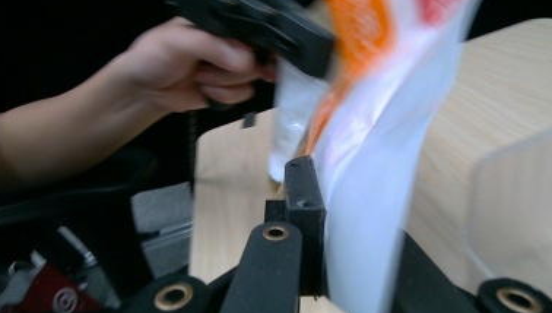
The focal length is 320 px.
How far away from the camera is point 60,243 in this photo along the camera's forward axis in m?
1.258

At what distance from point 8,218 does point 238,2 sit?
1.406 feet

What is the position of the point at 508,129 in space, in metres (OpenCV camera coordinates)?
(0.241, -0.028, 0.323)

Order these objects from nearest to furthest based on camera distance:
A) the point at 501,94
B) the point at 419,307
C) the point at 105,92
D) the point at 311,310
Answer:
the point at 419,307 → the point at 311,310 → the point at 105,92 → the point at 501,94

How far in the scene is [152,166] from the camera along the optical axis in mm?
408

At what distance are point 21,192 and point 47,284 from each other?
0.767 m

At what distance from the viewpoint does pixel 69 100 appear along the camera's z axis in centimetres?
31.9

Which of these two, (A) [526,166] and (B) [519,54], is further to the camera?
(B) [519,54]

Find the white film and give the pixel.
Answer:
[380, 164]

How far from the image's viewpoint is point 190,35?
0.222 meters

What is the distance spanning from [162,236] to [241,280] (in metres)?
1.402

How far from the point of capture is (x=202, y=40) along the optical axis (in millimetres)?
218

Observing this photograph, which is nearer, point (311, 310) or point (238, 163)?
point (311, 310)

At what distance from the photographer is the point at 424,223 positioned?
0.864ft

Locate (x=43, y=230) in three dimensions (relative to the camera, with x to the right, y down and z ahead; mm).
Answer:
(-875, 277, 1193)

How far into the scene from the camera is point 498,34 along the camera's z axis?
50.8cm

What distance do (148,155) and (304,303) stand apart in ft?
0.922

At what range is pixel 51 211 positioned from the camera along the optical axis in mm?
393
